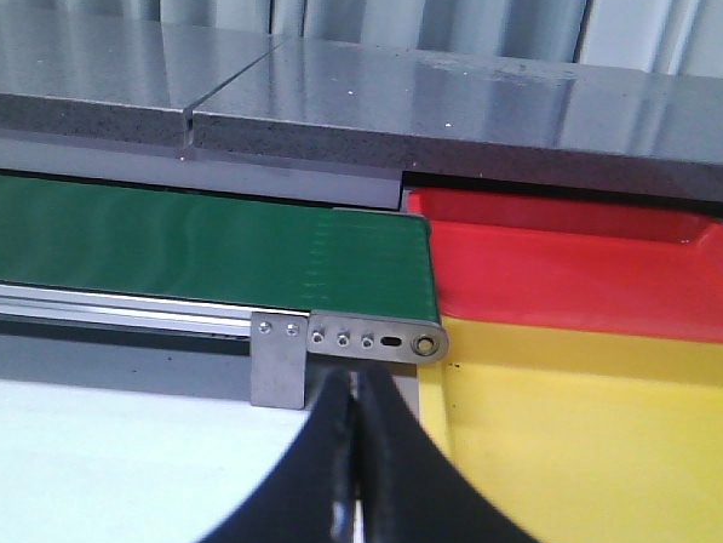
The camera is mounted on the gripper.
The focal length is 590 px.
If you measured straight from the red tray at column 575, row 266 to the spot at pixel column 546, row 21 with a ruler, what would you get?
782 millimeters.

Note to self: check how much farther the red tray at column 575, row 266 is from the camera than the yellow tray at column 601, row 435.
200 millimeters.

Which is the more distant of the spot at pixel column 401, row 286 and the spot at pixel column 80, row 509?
The spot at pixel column 401, row 286.

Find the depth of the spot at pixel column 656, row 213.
620 millimeters.

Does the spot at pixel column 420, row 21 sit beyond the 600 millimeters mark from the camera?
Yes.

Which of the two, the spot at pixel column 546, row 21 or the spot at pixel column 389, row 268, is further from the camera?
The spot at pixel column 546, row 21.

